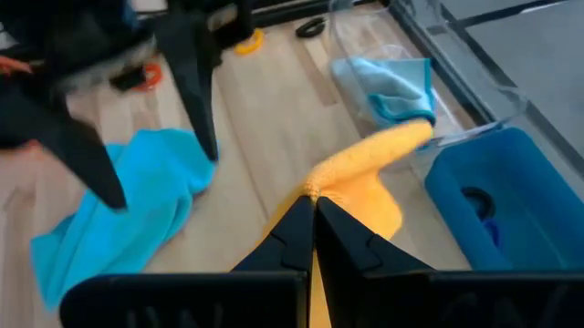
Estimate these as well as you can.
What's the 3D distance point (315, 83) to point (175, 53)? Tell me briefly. As the crow flies, point (315, 83) to point (175, 53) is 34.5 cm.
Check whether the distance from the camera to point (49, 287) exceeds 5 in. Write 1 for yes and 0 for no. 1
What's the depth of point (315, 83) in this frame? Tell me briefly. Point (315, 83) lies at roughly 48.3 cm from the camera.
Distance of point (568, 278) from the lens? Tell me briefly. The distance between the lens and point (568, 278) is 3.5 cm.
